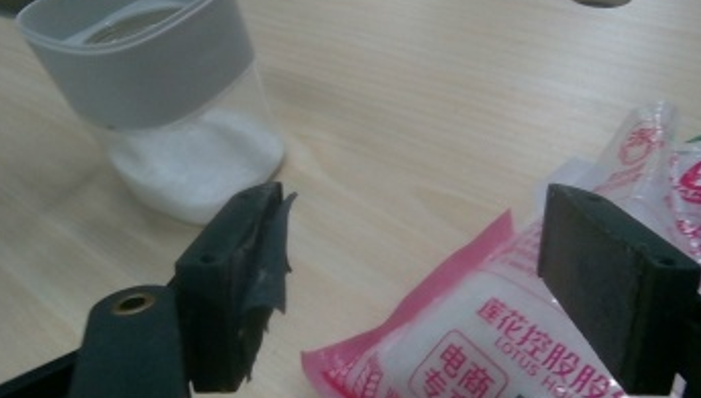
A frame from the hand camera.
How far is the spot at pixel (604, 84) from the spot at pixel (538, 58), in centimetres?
4.7
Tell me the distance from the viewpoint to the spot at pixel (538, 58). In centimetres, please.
29.3
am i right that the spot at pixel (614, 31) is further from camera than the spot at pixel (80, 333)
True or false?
True
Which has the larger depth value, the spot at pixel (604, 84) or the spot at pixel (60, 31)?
spot at pixel (604, 84)
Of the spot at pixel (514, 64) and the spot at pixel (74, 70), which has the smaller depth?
spot at pixel (74, 70)
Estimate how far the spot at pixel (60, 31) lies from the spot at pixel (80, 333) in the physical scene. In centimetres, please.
13.0
